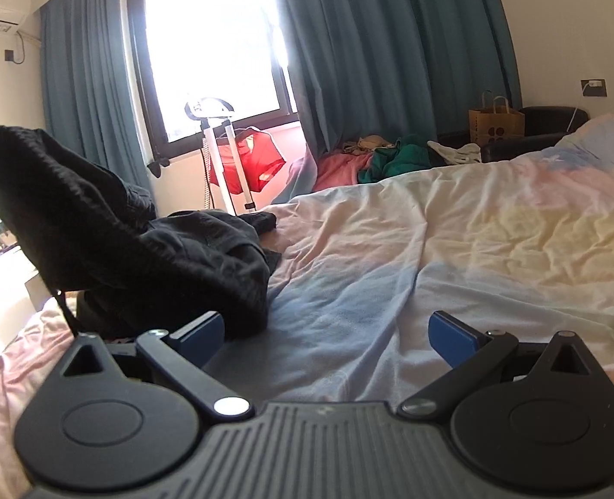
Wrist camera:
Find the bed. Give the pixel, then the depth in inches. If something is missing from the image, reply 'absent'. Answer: (x=493, y=237), 17.0 inches
